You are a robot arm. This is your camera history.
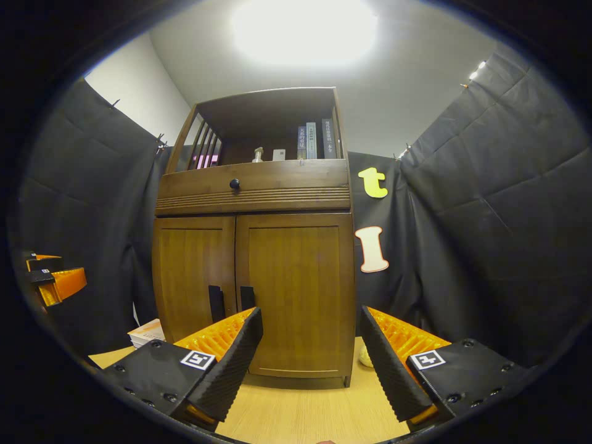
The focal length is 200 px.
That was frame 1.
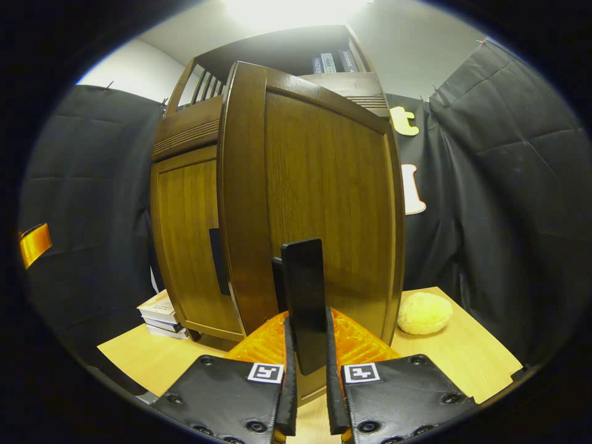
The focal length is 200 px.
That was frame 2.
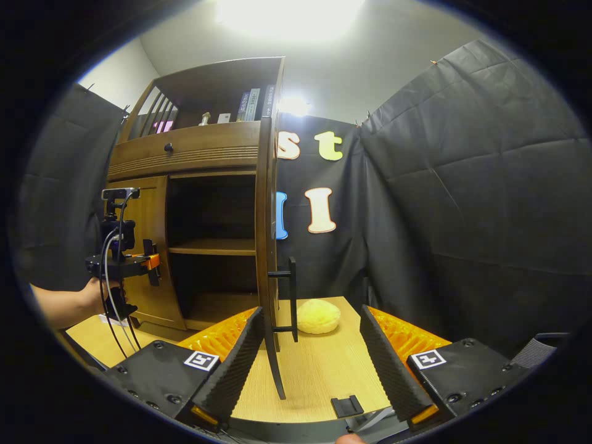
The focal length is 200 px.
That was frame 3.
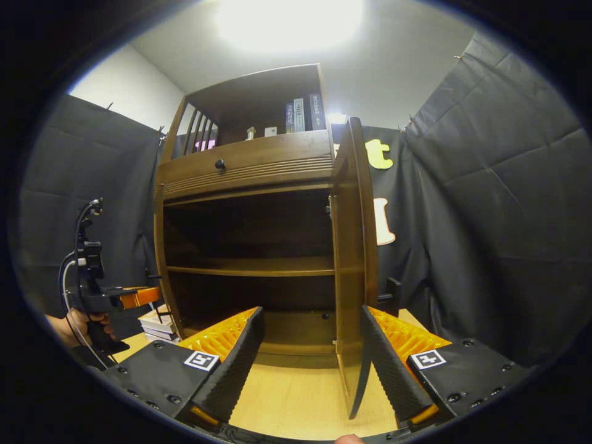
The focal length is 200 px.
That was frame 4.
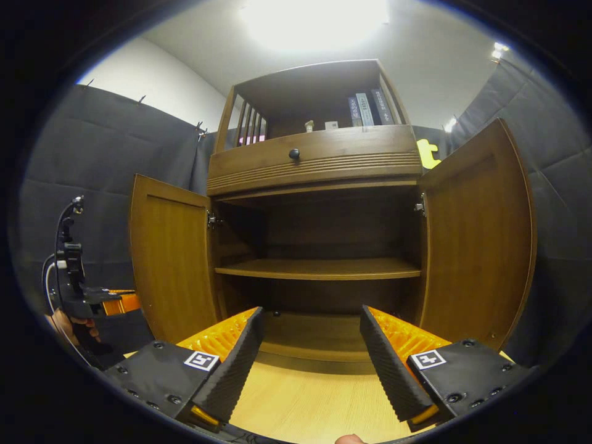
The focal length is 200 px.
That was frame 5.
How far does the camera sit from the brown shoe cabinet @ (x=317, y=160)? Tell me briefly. It's roughly 42.6 centimeters from the lens.
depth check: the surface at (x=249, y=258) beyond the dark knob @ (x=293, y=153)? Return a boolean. true
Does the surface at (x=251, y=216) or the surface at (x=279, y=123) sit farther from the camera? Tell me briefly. Probably the surface at (x=279, y=123).
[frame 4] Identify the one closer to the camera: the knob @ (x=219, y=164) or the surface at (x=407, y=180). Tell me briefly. The knob @ (x=219, y=164) is the nearer one.
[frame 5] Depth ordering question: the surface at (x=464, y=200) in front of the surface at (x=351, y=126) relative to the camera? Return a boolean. true
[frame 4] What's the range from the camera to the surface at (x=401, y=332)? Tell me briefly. Approximately 8.9 centimeters.
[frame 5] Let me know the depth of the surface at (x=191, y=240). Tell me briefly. It's about 44.5 centimeters away.
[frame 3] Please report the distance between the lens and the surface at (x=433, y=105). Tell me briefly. 56.3 centimeters, roughly.
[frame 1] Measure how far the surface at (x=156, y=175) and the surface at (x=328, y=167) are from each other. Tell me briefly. Somewhere around 135.7 centimeters.
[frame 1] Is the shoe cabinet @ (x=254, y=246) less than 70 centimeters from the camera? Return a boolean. true
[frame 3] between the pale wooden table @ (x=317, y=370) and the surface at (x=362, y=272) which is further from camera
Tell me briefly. The surface at (x=362, y=272) is further.
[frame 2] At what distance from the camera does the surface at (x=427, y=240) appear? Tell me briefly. The camera is 97.8 centimeters from the surface at (x=427, y=240).
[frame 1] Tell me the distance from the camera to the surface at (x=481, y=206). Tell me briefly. Around 54.6 centimeters.
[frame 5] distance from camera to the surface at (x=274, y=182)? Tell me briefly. Close to 45.2 centimeters.
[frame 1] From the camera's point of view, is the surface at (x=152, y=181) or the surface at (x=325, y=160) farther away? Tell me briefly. The more distant is the surface at (x=152, y=181).
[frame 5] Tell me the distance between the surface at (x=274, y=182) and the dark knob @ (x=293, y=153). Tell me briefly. Looks like 8.7 centimeters.
